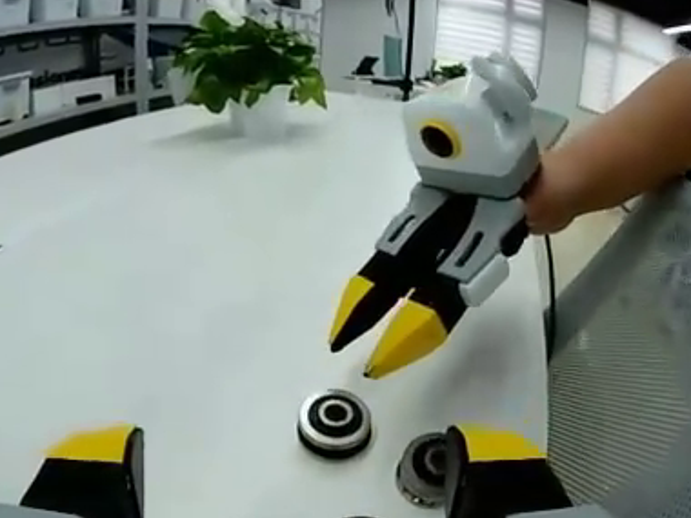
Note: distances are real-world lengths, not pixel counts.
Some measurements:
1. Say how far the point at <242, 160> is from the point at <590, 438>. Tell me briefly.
Best guess: 26.2 in.
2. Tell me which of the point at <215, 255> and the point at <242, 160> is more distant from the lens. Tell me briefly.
The point at <242, 160>, I'd say.
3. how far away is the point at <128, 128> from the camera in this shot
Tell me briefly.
Somewhere near 36.5 in.
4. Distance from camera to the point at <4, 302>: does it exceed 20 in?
no
